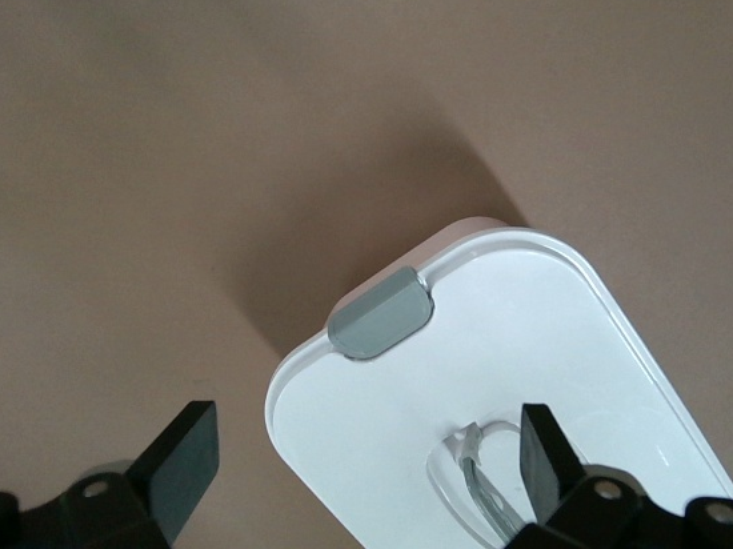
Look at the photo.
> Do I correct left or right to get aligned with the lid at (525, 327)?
right
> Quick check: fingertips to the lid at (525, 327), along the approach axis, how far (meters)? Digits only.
0.143
